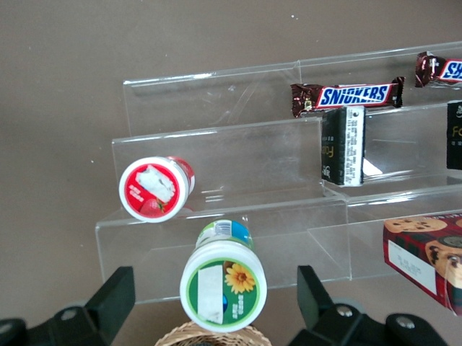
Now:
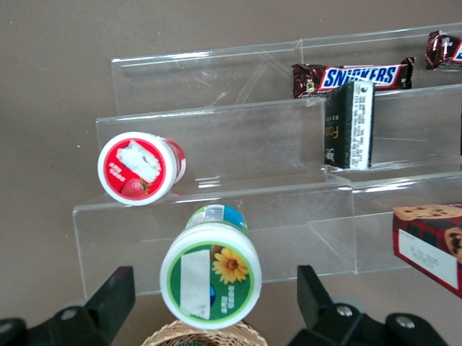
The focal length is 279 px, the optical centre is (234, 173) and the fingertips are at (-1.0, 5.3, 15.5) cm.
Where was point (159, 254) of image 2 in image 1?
[173, 265]
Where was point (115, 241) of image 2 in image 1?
[133, 252]
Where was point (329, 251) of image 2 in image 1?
[326, 259]
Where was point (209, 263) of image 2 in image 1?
[221, 277]
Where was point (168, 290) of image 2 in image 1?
[187, 300]
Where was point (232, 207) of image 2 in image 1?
[238, 221]
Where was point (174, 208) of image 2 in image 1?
[186, 223]
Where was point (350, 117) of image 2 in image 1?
[343, 139]
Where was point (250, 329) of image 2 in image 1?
[254, 330]
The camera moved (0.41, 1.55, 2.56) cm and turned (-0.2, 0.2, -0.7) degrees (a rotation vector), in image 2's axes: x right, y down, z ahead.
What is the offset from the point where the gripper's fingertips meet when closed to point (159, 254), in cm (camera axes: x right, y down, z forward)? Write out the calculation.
In image 1: (173, 265)
Lens distortion: small
With the camera's turn undone = (173, 265) rotated by (0.2, -0.2, 0.7) degrees = (171, 263)
Parallax in x = 171 - 159 = 12 px
Pixels from centre = 171 - 234 = -63 px
Depth = (focal length · move right - pixels from centre · move ahead) / parallax = (279 · 0.41 - (-63) · 2.56) / 12 = (114.39 - (-161.28)) / 12 = 275.67 / 12 = 23.0 cm
Right of the camera = (x - centre x) · depth / focal length = (159 - 234) · 23.0 / 279 = -6.2 cm
Down from the camera = (y - centre y) · depth / focal length = (254 - 173) · 23.0 / 279 = 6.7 cm
From the fingertips = (right, down, depth) - fingertips = (-6.2, 6.7, 23.0) - (-1.0, 5.3, 15.5) = (-5.2, 1.4, 7.5) cm
Would closing now pinch that exact spot? no
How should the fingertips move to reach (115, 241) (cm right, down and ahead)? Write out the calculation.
In image 1: (133, 252)
Lens distortion: small
With the camera's turn undone = (133, 252) rotated by (0.2, -0.2, 0.7) degrees = (131, 250)
Parallax in x = 131 - 115 = 16 px
Pixels from centre = 131 - 234 = -103 px
Depth = (focal length · move right - pixels from centre · move ahead) / parallax = (279 · 0.41 - (-103) · 2.56) / 16 = (114.39 - (-263.68)) / 16 = 378.07 / 16 = 23.6 cm
Right of the camera = (x - centre x) · depth / focal length = (115 - 234) · 23.6 / 279 = -10.1 cm
Down from the camera = (y - centre y) · depth / focal length = (241 - 173) · 23.6 / 279 = 5.8 cm
From the fingertips = (right, down, depth) - fingertips = (-10.1, 5.8, 23.6) - (-1.0, 5.3, 15.5) = (-9.1, 0.5, 8.1) cm
Would closing now pinch that exact spot? no
